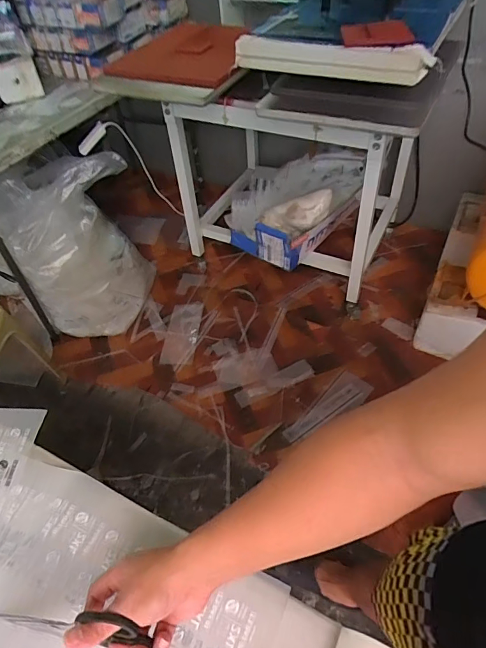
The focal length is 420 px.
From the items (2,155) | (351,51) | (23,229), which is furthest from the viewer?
(23,229)

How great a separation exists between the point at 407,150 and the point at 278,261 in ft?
2.082

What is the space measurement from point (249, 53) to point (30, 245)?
34.73 inches

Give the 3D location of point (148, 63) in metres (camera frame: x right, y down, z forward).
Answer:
(-0.276, -0.760, 1.229)

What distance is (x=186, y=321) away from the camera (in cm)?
168.0

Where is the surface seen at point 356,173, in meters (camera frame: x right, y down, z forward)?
(0.477, -0.630, 1.765)

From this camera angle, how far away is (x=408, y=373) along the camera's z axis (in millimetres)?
1494

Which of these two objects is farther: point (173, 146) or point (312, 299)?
point (312, 299)

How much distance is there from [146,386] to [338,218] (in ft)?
3.122

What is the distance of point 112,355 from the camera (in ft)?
5.269

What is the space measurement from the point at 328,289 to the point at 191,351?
64.2cm

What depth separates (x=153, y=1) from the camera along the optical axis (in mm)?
1637

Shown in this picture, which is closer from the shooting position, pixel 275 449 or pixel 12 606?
pixel 12 606

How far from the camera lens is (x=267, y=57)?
929mm

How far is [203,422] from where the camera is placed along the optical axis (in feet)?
4.643

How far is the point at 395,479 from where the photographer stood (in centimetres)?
33.3

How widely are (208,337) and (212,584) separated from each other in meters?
1.218

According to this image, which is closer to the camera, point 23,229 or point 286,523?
point 286,523

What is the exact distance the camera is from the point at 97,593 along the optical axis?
1.396 feet

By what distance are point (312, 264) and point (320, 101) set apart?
65.9 centimetres

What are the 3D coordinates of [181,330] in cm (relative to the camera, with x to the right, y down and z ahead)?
(-24.3, 2.4, 166.0)

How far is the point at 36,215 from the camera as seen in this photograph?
1.335 metres

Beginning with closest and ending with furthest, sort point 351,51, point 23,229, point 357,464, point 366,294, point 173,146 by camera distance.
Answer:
point 357,464 → point 351,51 → point 23,229 → point 173,146 → point 366,294
